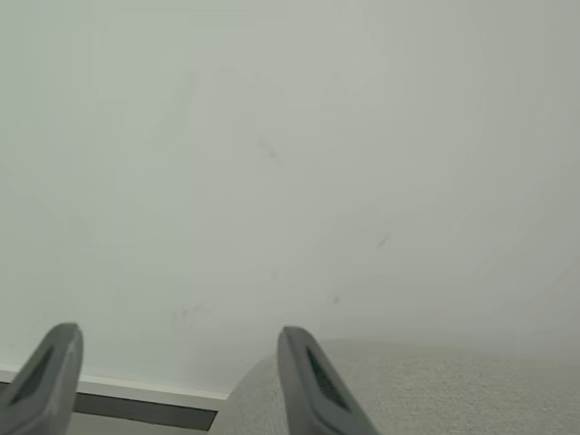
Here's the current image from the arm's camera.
1. depth of the spot at [40, 52]
Use m.
0.522 m.
2. Depth of the spot at [28, 95] from the viewer (m)?
0.533 m.
3. Judging from the image, how far is the spot at [312, 144] from the spot at [558, 86] (m)?
0.260 m.
4. depth of the spot at [499, 370]
Use m.
0.396 m.
5. Depth estimate for the spot at [312, 144], please. Use m.
0.599 m.
6. Tell me the distance between the spot at [499, 370] and the spot at [28, 95]. Use m.
0.526 m.
7. Determine the distance from the spot at [40, 52] to the spot at [395, 377]. Use m.
0.472 m.
